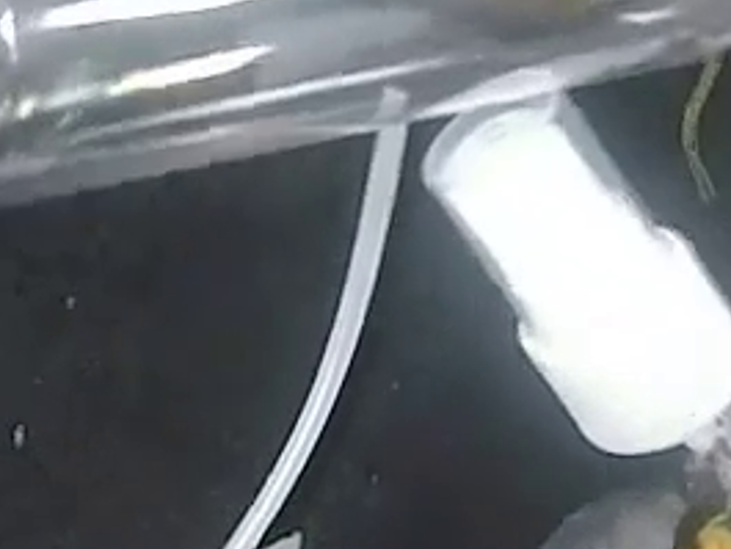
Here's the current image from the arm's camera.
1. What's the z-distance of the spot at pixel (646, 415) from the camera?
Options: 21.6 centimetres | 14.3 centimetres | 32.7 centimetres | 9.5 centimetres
14.3 centimetres
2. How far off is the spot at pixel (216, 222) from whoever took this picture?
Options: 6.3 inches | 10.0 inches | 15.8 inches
6.3 inches
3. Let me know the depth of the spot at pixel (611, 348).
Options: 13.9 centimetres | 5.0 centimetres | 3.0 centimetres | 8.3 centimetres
13.9 centimetres
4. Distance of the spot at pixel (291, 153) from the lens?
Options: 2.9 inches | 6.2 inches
6.2 inches
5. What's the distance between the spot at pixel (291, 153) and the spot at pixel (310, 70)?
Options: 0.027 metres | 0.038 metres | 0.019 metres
0.038 metres
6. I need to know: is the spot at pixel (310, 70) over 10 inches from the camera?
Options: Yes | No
No
